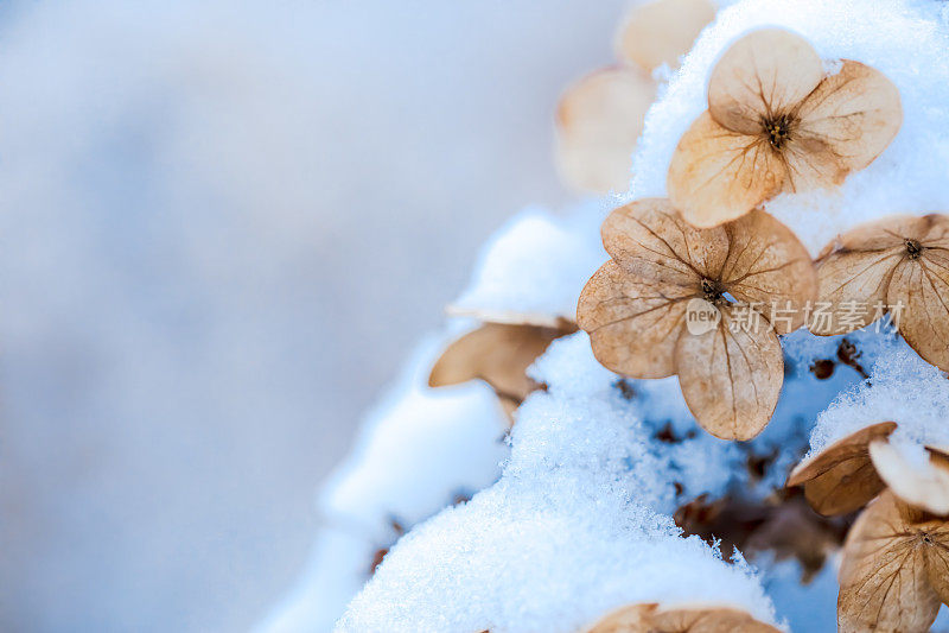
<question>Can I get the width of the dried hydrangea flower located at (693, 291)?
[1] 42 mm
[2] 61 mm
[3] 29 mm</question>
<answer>3</answer>
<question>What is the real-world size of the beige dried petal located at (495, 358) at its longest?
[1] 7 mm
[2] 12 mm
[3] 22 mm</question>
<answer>3</answer>
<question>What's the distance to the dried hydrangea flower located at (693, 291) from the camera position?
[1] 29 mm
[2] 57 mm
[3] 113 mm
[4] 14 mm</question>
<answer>3</answer>
